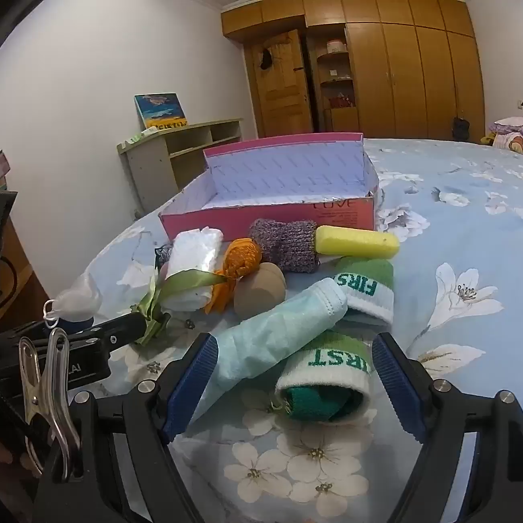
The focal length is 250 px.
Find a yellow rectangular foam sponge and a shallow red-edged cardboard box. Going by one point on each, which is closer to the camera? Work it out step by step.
Yellow rectangular foam sponge: at (332, 240), depth ~ 20.9 cm
Shallow red-edged cardboard box: at (321, 177), depth ~ 39.2 cm
Depths: 20.9 < 39.2
Closer: yellow rectangular foam sponge
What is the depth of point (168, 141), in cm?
144.0
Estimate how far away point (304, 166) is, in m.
0.383
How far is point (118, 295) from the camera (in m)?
0.244
